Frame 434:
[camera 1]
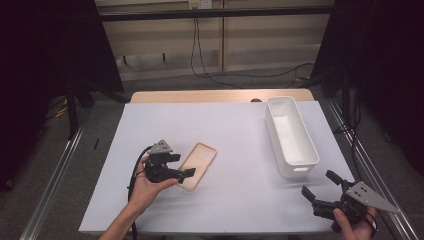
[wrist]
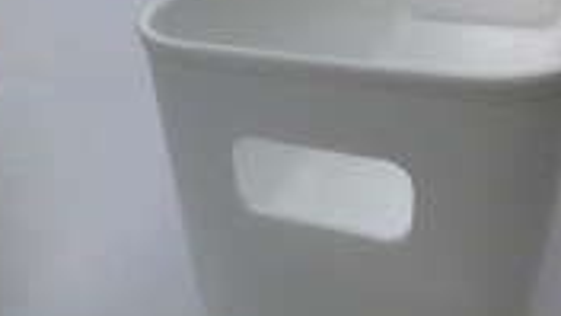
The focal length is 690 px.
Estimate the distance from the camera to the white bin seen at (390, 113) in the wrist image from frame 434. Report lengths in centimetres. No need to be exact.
about 14cm
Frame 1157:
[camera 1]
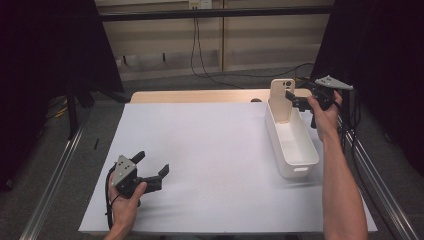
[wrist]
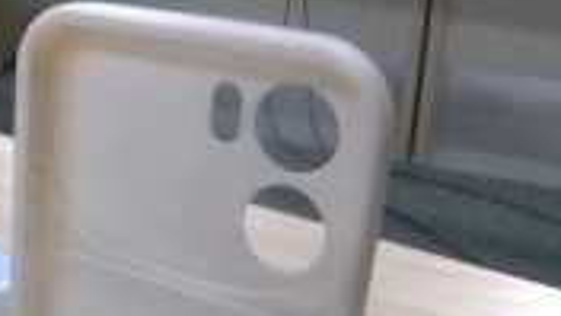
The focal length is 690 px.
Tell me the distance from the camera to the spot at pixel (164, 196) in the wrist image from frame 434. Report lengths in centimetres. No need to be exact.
about 27cm
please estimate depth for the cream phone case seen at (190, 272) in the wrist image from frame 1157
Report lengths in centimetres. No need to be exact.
about 15cm
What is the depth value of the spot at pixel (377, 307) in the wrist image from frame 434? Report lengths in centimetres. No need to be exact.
about 17cm
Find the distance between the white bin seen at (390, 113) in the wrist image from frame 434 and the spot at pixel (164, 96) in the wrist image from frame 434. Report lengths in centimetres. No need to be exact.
about 5cm
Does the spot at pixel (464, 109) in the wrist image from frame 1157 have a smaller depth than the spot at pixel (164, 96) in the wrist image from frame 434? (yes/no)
no
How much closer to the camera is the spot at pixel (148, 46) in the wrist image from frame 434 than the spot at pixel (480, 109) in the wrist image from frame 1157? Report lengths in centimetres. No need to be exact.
132cm
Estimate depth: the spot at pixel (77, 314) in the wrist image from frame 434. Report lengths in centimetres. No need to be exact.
about 21cm
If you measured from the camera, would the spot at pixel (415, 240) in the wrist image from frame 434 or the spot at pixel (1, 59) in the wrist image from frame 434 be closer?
the spot at pixel (415, 240) in the wrist image from frame 434
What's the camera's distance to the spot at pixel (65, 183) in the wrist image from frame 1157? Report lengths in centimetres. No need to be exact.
about 16cm
